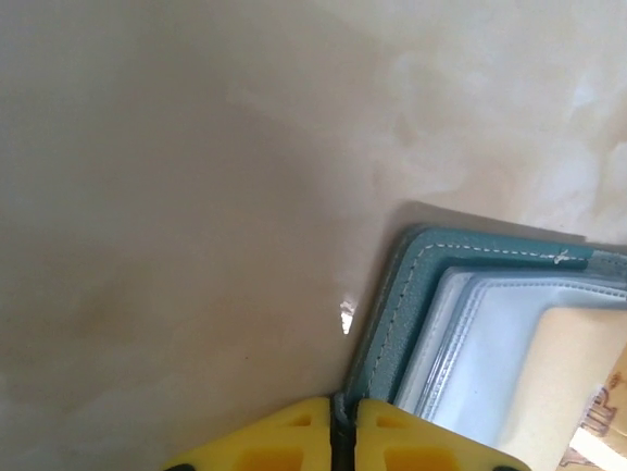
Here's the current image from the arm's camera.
**Question:** lateral offset of the tan card @ [581, 392] from the gripper fingers? A rough figure will do.
**Answer:** Right 0.06 m

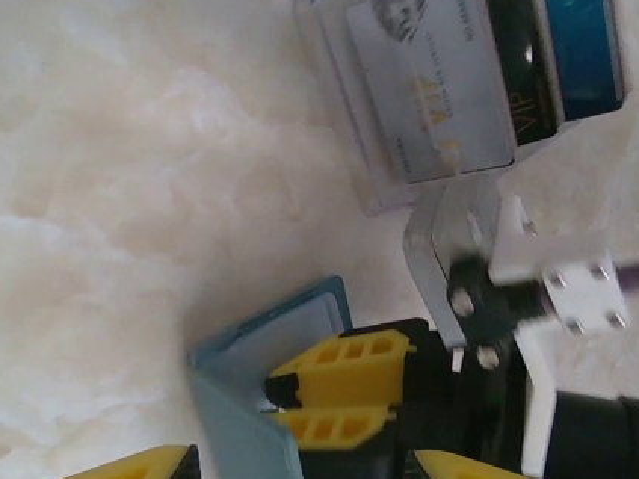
**Question:** lateral offset of the credit cards @ [490, 44] from the gripper fingers? A rough figure will do.
**Answer:** Right 0.08 m

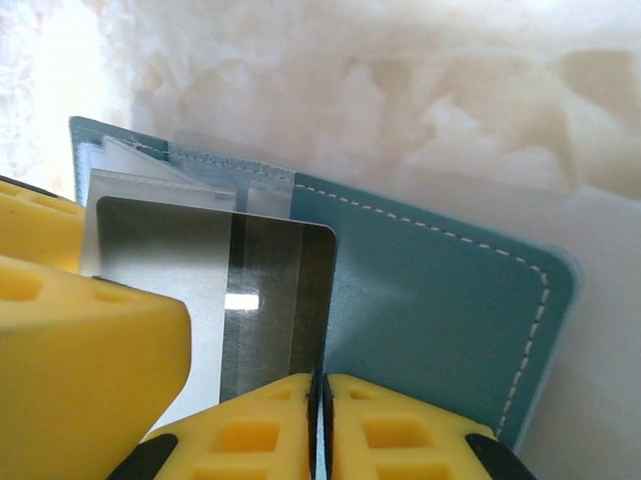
**Question:** lateral offset of the card holder @ [431, 300] from the gripper fingers? A rough figure will do.
**Answer:** Right 0.02 m

